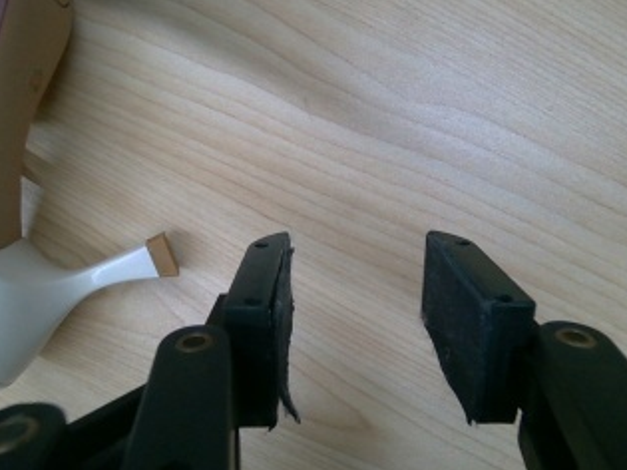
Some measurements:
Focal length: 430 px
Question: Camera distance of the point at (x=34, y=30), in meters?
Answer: Estimated at 0.130 m.

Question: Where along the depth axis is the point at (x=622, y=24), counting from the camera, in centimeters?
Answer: Approximately 17.1 cm.

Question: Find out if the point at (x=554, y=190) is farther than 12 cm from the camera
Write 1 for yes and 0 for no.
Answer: 1

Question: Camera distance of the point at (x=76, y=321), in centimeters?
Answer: 17.1 cm from the camera.

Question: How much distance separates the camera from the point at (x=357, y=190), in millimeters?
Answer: The point at (x=357, y=190) sits about 171 mm away.

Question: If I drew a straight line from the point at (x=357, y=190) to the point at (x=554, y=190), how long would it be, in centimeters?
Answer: Around 7.9 cm.

